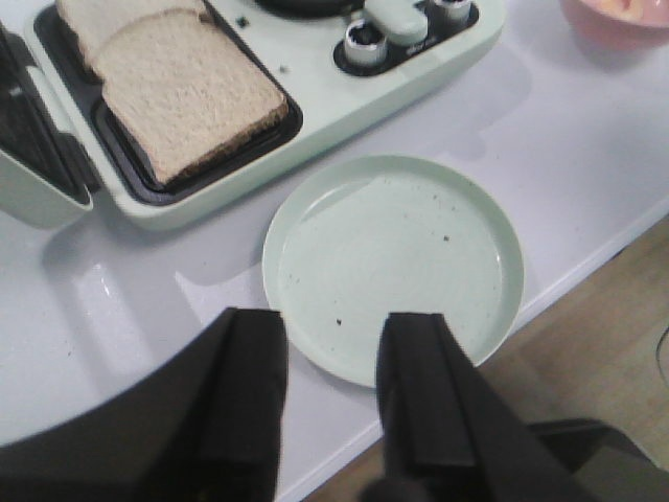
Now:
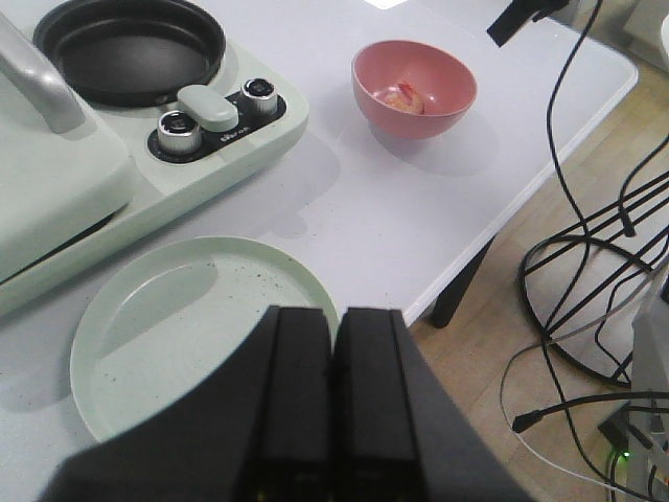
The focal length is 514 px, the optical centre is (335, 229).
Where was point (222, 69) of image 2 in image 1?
out of view
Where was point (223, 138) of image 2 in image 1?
[408, 51]
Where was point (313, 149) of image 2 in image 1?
[501, 61]
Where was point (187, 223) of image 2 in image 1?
[366, 139]
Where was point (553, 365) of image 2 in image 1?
out of view
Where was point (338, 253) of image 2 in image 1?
[521, 179]
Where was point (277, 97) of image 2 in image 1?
[470, 5]
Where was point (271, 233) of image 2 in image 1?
[449, 154]
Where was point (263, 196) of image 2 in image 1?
[443, 113]
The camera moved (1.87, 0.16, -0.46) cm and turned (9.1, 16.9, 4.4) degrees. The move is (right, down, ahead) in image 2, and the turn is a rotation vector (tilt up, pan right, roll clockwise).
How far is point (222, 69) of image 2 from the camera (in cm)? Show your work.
Match in image 1: out of view, so can't triangulate
Depth ≈ 50.5 cm
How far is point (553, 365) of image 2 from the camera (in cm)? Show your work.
Match in image 1: out of view, so can't triangulate
Depth ≈ 148.5 cm
